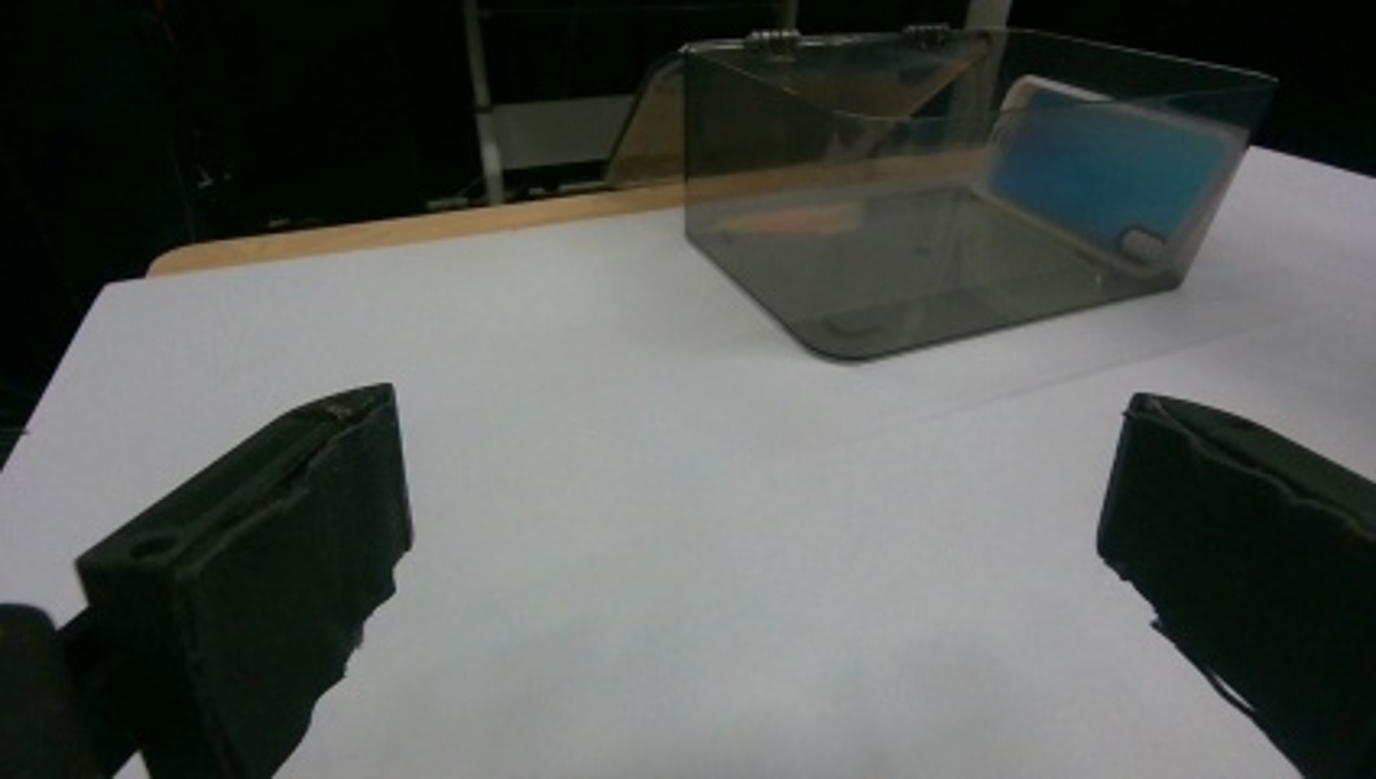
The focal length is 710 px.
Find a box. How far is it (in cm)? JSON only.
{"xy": [958, 183], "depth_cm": 26.0}
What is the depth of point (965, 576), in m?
0.204
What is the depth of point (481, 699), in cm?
17.1
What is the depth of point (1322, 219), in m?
0.448
